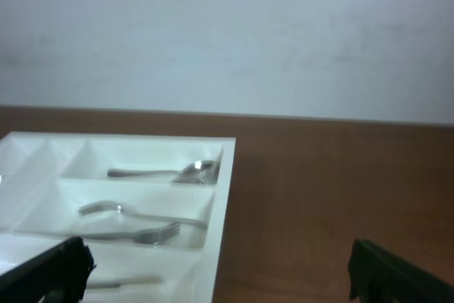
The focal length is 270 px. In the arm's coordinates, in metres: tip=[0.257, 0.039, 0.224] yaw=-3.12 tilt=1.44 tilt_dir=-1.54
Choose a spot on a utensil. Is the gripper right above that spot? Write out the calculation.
Utensil: pixel (105, 205)
Spot straight below the gripper: below the picture
Offset right in the picture ≈ -0.196 m
Offset up in the picture ≈ 0.245 m
Picture right, in the arm's axes = (cos(yaw), sin(yaw)) = (cos(-3.12), sin(-3.12)) = (-1.000, -0.022)
Picture up, in the arm's axes = (-sin(yaw), cos(yaw)) = (0.022, -1.000)
Move = offset right × picture right + offset up × picture up = -0.196 × (-1.000, -0.022) + 0.245 × (0.022, -1.000) = (0.201, -0.241) m
New position = tip + move = (0.257, 0.039) + (0.201, -0.241) = (0.458, -0.202) m
Distance to move = √(0.201² + (-0.241)²) = 0.314 m
Lined up (within 0.02 m)? 0.314 ≥ 0.02, so no
